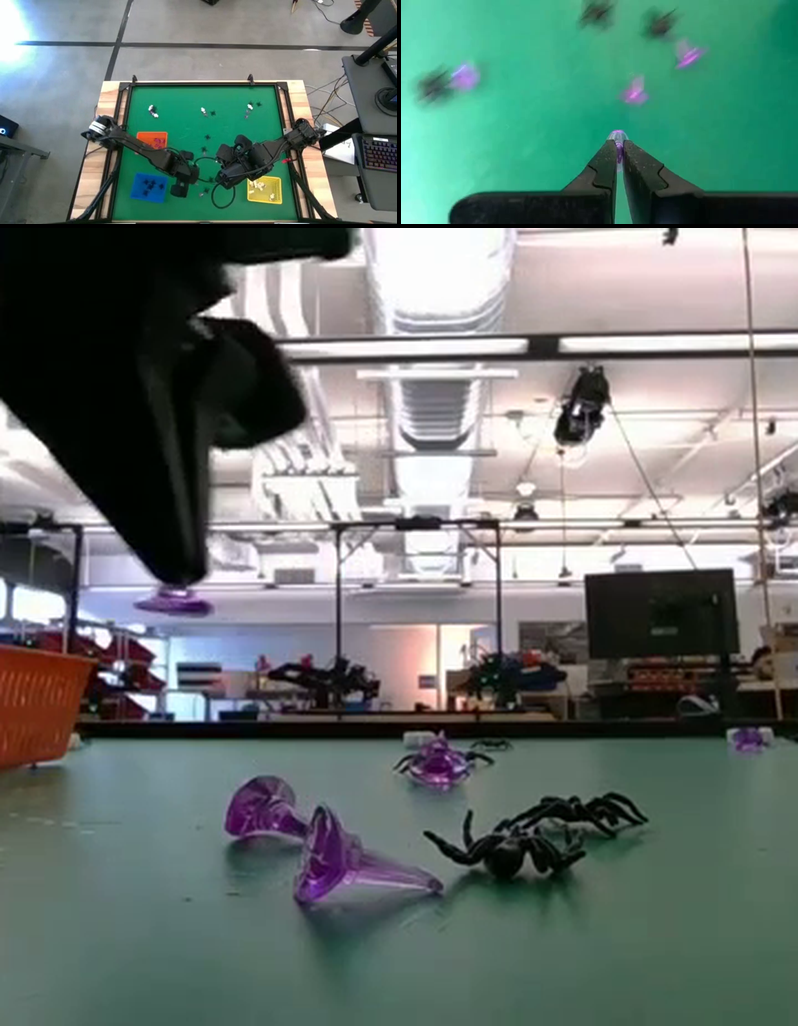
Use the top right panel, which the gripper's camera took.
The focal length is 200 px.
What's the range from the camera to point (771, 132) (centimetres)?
17.5cm.
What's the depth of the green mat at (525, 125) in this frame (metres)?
Estimated at 0.175m.
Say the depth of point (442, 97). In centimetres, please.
Looks like 17.5cm.
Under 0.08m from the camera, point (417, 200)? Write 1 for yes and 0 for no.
0
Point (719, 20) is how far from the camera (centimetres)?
17.3cm from the camera.
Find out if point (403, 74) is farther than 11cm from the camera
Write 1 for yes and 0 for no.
1
